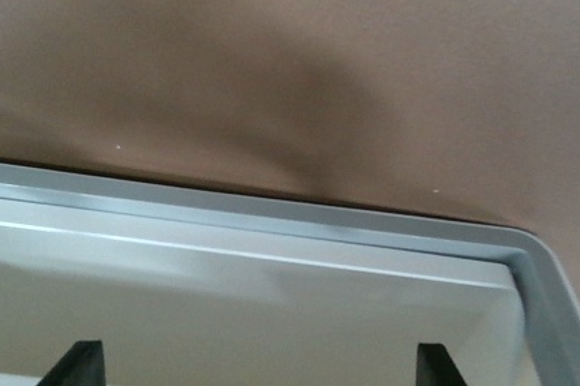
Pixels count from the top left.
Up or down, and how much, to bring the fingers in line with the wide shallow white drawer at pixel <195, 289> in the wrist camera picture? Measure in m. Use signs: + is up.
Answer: +0.010
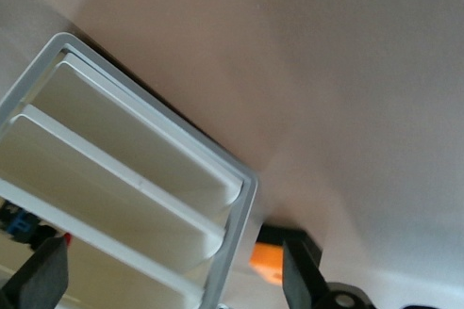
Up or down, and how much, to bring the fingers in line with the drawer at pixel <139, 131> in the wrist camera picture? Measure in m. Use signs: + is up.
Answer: +0.028
